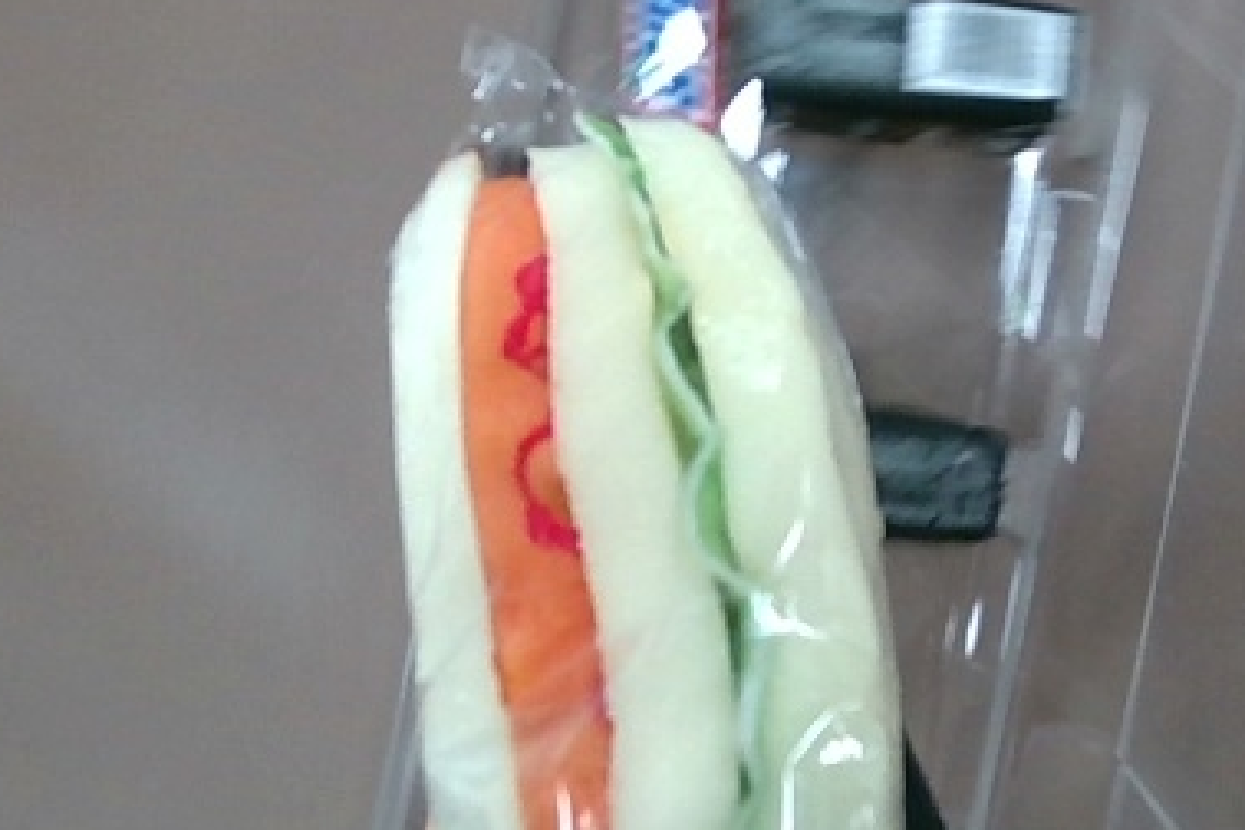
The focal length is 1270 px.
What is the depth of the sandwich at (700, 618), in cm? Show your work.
Actual size ≈ 4.9 cm
Edges: (415, 637), (882, 607)
Apparent size = √((882 − 415)² + (637 − 607)²) = 468 px
Distance from the camera = focal length × actual size ÷ apparent size = 1270 × 4.9 ÷ 468 = 13.3 cm
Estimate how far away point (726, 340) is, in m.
0.140
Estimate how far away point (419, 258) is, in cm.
15.7
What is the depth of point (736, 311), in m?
0.143
